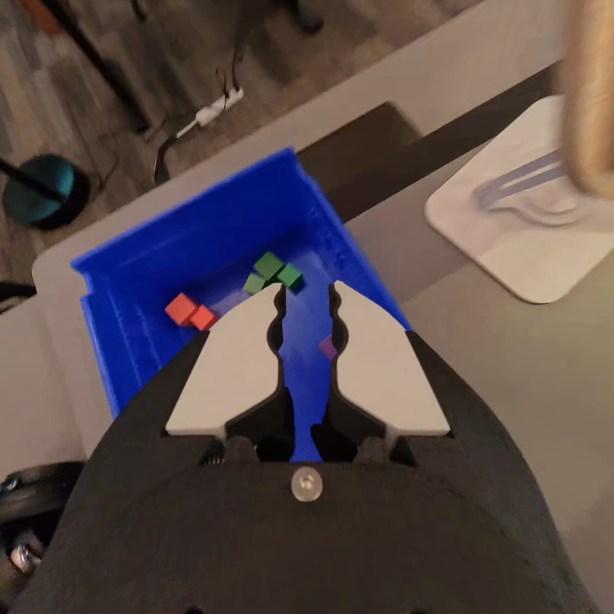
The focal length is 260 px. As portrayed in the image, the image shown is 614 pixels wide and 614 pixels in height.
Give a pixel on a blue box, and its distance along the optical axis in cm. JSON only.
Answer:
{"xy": [186, 239], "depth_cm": 24.8}

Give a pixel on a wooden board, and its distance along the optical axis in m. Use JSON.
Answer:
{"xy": [591, 99], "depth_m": 0.095}

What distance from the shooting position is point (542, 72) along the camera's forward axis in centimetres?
32.3

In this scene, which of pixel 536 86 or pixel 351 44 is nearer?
pixel 536 86

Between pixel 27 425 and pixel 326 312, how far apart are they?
1.388 ft

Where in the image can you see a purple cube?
(328,345)

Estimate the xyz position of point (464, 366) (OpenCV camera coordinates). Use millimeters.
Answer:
(158, 60, 259)

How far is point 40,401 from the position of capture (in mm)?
346

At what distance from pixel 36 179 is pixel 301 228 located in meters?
1.559

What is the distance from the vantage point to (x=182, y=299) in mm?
279

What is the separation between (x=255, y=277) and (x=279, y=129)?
22.1cm

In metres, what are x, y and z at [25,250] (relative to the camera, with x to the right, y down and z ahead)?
(-1.355, -0.270, 1.238)

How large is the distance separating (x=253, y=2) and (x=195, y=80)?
0.593 metres

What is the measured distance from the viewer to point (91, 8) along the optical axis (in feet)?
5.193

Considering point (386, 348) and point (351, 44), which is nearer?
point (386, 348)

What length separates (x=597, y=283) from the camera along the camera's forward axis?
262mm

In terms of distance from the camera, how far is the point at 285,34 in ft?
4.489

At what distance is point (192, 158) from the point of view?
1254 mm

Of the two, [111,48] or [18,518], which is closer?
[18,518]

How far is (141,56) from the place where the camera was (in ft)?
4.742
